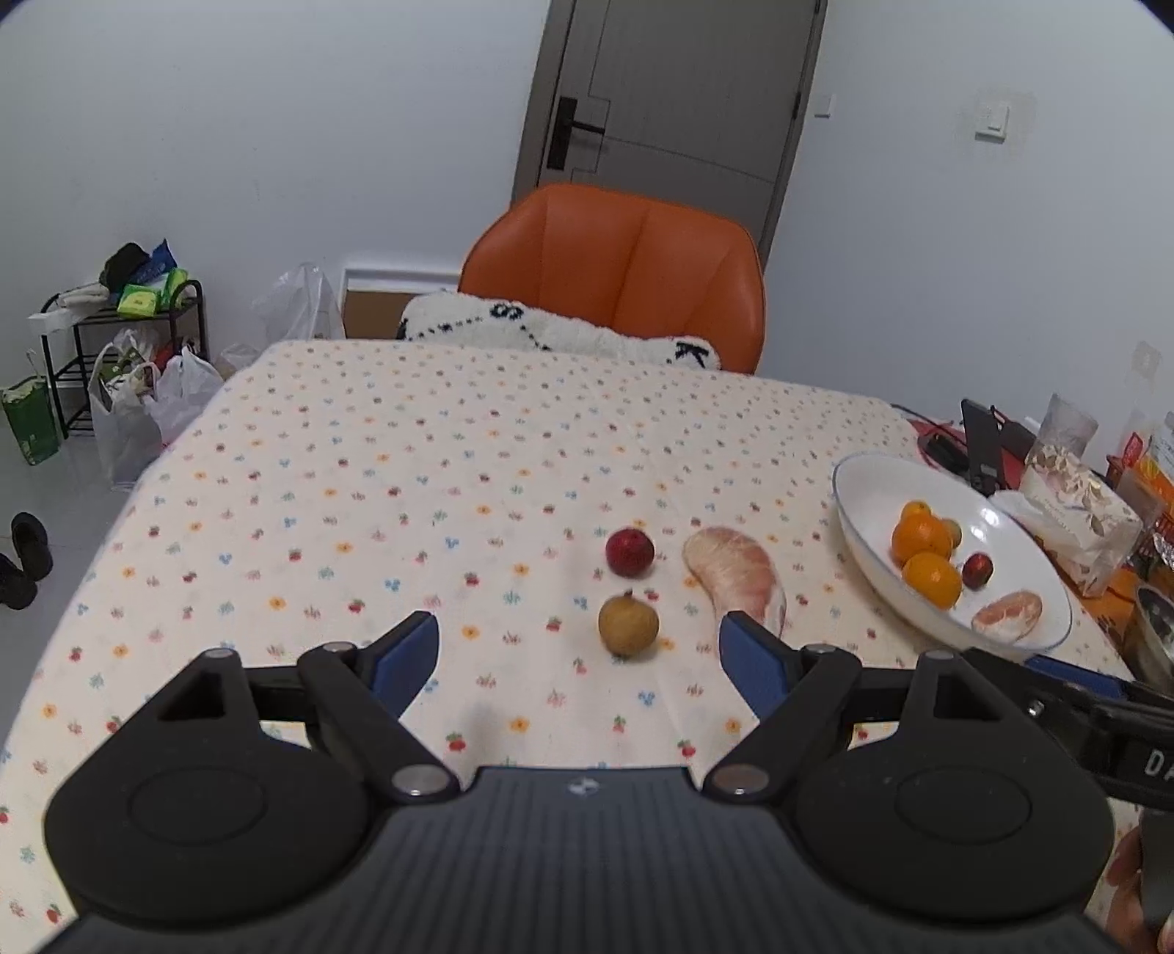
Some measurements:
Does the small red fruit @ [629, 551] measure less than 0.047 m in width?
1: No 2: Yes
2

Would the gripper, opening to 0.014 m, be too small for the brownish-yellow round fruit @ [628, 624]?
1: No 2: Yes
2

